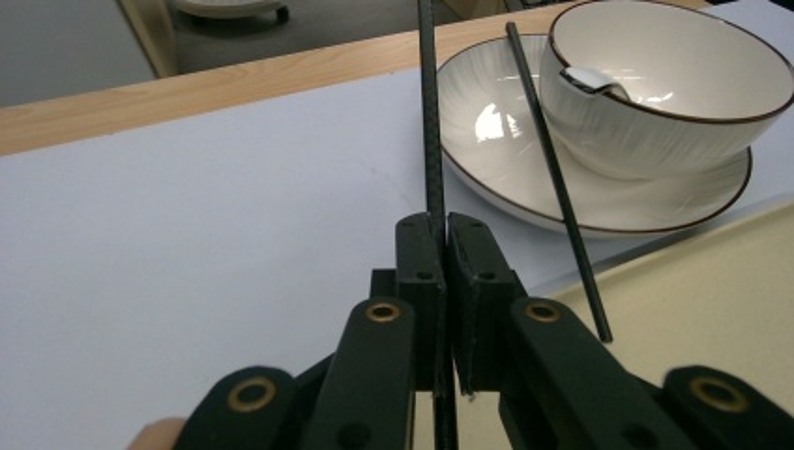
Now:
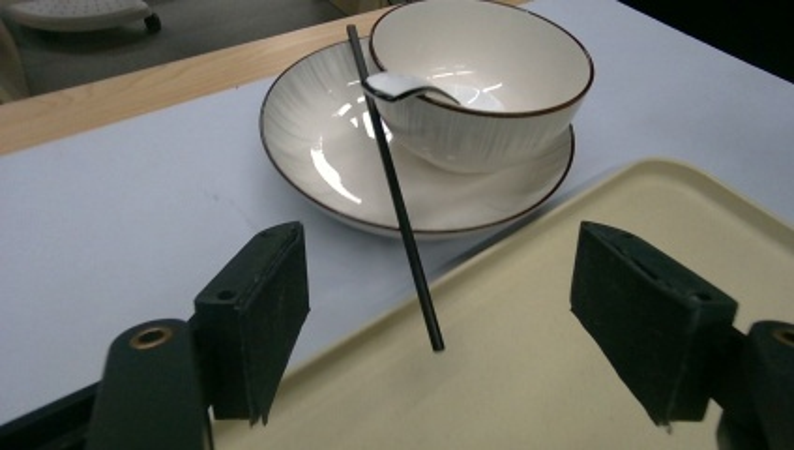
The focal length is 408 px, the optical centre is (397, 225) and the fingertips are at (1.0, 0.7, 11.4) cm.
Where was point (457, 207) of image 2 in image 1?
[609, 210]
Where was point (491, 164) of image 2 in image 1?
[662, 170]
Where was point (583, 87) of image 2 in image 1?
[787, 101]
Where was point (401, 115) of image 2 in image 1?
[576, 111]
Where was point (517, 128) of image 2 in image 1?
[706, 135]
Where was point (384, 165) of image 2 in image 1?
[546, 158]
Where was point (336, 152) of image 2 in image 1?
[488, 143]
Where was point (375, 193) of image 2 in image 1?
[526, 185]
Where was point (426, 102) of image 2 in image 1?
[611, 99]
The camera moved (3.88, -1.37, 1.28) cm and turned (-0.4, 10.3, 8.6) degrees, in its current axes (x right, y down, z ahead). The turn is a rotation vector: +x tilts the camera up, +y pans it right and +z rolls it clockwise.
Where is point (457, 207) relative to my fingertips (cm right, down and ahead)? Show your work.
In image 1: (609, 210)
Lens distortion: small
With the camera's turn undone = (609, 210) rotated by (0.4, -10.3, -8.6) degrees = (519, 184)
Parallax in x = 519 - 457 = 62 px
Pixels from centre = 519 - 397 = 122 px
Depth = (focal length * move right - pixels from centre * move ahead) / parallax = (408 * 3.88 - 122 * 1.28) / 62 = (1583.04 - 156.16) / 62 = 1426.88 / 62 = 23.0 cm
Right of the camera = (x - centre x) * depth / focal length = (457 - 397) * 23.0 / 408 = 3.4 cm
Down from the camera = (y - centre y) * depth / focal length = (207 - 225) * 23.0 / 408 = -1.0 cm
Offset = (right, down, depth) - fingertips = (3.4, -1.0, 23.0) - (1.0, 0.7, 11.4) = (2.4, -1.7, 11.6) cm
Between the fingers? no
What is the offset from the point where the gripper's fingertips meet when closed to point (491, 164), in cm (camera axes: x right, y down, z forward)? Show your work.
In image 1: (662, 170)
Lens distortion: small
With the camera's turn undone = (662, 170) rotated by (0.4, -10.3, -8.6) degrees = (558, 142)
Parallax in x = 558 - 491 = 67 px
Pixels from centre = 558 - 397 = 161 px
Depth = (focal length * move right - pixels from centre * move ahead) / parallax = (408 * 3.88 - 161 * 1.28) / 67 = (1583.04 - 206.08) / 67 = 1376.96 / 67 = 20.6 cm
Right of the camera = (x - centre x) * depth / focal length = (491 - 397) * 20.6 / 408 = 4.7 cm
Down from the camera = (y - centre y) * depth / focal length = (164 - 225) * 20.6 / 408 = -3.1 cm
Offset = (right, down, depth) - fingertips = (4.7, -3.1, 20.6) - (1.0, 0.7, 11.4) = (3.7, -3.8, 9.2) cm
Between the fingers? no
